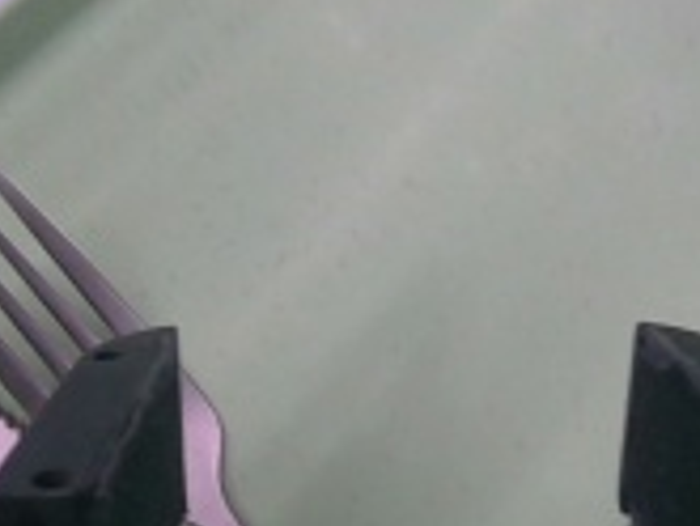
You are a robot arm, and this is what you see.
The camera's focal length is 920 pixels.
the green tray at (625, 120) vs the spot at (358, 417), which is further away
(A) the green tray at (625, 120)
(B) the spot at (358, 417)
A

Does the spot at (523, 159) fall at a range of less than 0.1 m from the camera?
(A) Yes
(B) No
B

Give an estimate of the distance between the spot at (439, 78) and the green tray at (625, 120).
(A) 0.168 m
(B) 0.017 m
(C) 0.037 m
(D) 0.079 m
C

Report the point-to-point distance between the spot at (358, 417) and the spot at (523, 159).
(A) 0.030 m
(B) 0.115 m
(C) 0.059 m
C

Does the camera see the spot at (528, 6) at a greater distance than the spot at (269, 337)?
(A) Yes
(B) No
A

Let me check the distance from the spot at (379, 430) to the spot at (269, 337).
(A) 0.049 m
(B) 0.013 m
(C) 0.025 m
C

